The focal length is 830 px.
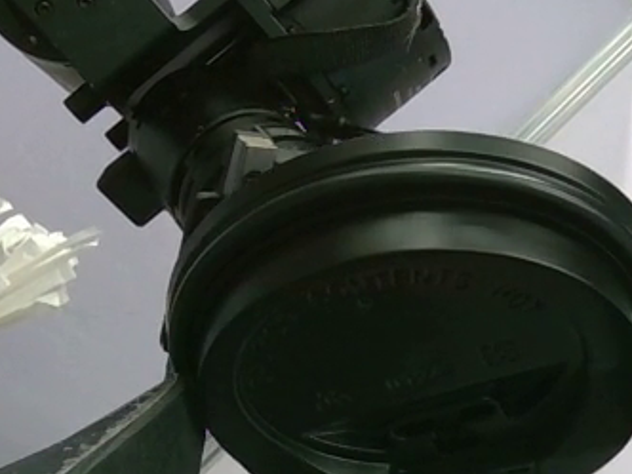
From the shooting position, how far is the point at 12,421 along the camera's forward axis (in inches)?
35.80

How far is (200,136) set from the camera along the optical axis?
295 mm

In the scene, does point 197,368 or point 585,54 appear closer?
point 197,368

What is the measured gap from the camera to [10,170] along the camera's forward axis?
30.81 inches

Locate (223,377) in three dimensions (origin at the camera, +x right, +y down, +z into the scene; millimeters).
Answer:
(-15, 24, 138)

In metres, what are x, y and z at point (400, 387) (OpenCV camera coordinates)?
(0.015, 0.026, 0.138)

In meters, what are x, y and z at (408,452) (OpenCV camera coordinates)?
(0.018, 0.040, 0.151)

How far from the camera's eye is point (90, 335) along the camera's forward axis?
2.990ft

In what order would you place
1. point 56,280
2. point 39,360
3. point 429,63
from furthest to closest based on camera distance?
1. point 39,360
2. point 56,280
3. point 429,63

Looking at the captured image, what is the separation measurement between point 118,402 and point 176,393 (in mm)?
875

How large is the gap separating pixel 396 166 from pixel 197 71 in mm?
197

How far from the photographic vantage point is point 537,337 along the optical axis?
0.13 metres

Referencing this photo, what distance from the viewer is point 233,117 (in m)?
0.29

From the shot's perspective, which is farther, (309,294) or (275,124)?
(275,124)

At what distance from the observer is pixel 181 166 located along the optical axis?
0.30 metres

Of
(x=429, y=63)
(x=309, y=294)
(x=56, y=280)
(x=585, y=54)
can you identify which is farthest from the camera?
(x=585, y=54)

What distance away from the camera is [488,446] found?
14.8 centimetres

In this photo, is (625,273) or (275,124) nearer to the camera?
(625,273)

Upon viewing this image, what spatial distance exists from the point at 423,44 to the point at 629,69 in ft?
2.79

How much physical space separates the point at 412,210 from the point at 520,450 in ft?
0.18

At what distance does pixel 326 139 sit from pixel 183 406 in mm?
184

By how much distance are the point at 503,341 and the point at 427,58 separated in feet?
0.67

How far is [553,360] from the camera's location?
0.13m
